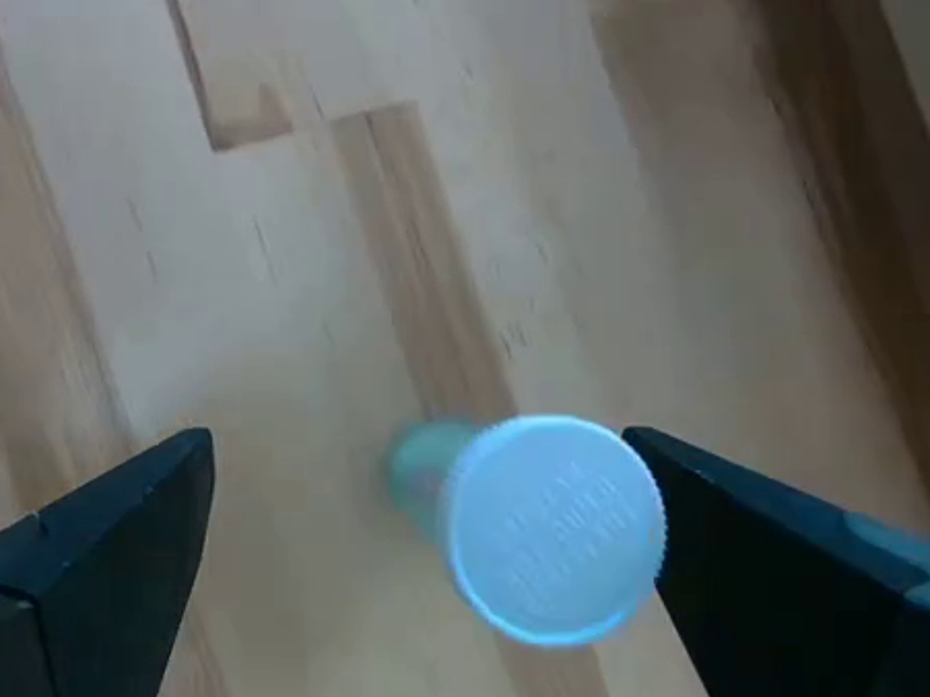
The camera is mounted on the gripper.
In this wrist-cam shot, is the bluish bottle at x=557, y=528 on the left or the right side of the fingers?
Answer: right
